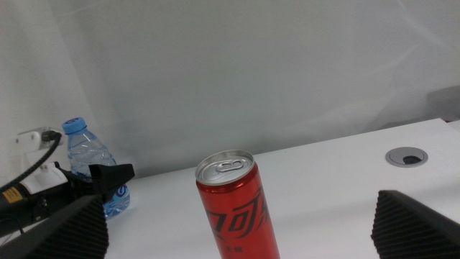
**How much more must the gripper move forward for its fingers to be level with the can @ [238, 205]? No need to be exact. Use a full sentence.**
Depth-wise, along the approach, the can @ [238, 205] lies in front of the fingers by 5in.

